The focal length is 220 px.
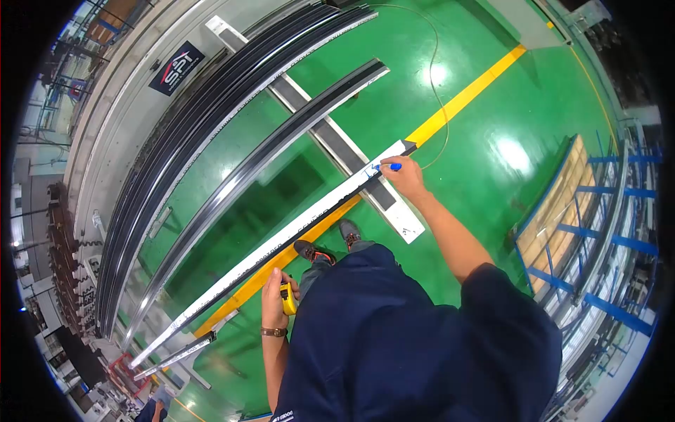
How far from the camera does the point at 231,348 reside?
175.6 centimetres

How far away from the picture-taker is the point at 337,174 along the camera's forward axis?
4.874 ft

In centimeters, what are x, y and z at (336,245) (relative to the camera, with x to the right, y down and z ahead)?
(-4.4, 23.2, 152.7)

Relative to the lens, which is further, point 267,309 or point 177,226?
point 177,226

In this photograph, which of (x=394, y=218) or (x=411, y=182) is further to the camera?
(x=394, y=218)

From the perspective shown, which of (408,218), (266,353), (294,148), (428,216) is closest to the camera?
(266,353)

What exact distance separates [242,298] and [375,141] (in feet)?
5.306

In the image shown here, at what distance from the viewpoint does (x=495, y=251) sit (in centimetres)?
149.5

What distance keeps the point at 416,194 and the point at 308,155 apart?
1100 millimetres

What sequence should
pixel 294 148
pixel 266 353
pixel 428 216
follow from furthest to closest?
pixel 294 148 > pixel 428 216 > pixel 266 353

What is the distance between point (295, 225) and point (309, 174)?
0.884 m

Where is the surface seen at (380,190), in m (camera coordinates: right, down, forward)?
(0.128, -0.077, 0.742)

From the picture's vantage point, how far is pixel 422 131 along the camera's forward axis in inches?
56.80

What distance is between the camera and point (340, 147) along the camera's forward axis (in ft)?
2.353

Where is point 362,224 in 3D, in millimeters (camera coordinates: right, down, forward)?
(140, 81, 1542)

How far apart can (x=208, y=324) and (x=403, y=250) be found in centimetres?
205.4

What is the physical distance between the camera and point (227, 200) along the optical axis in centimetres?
70.9

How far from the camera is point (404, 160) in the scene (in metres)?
0.530

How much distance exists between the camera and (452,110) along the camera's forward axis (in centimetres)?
149.1

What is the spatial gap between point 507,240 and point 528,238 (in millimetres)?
325

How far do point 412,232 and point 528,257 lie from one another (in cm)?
150.0

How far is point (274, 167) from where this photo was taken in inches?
56.94
